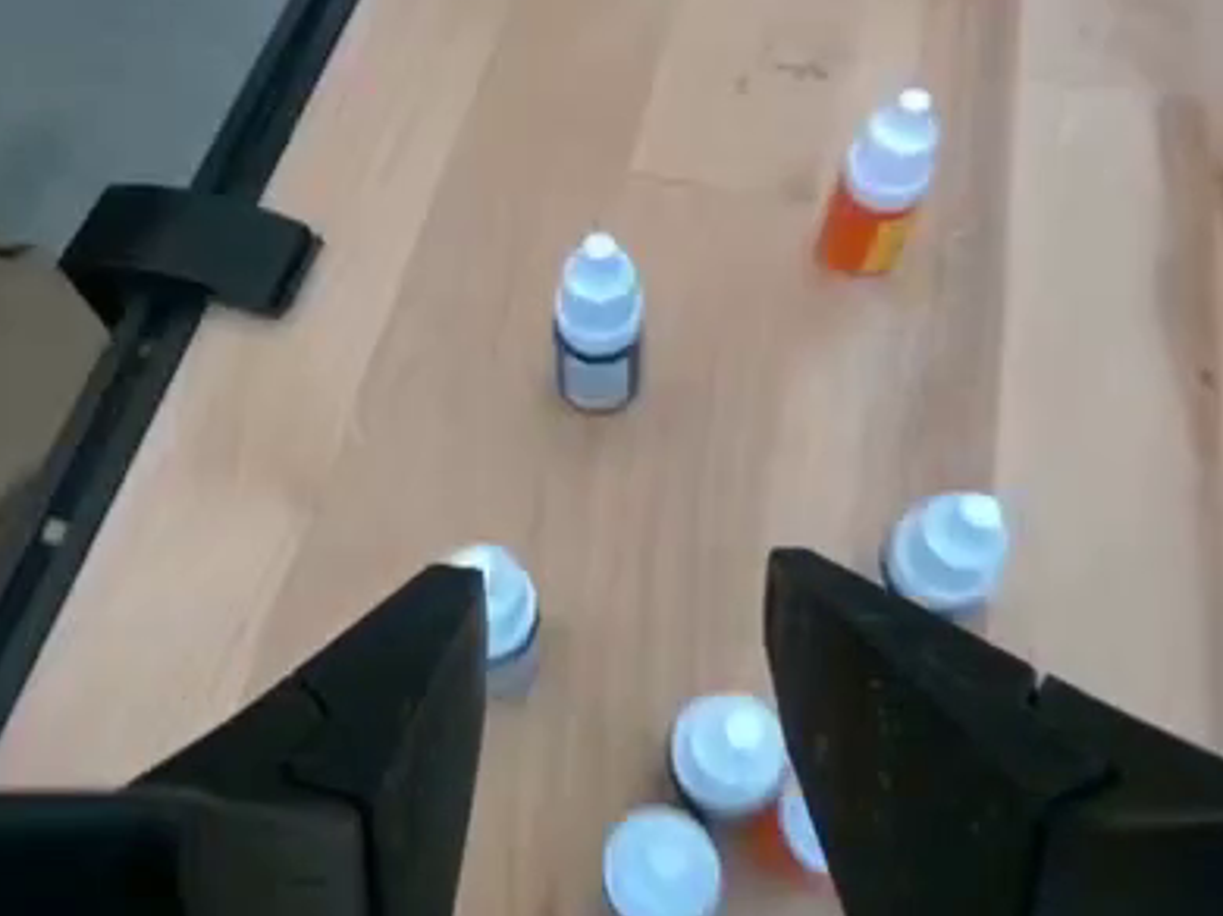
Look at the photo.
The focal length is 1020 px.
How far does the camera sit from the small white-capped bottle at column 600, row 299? 0.192 m
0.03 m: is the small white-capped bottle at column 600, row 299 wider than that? nope
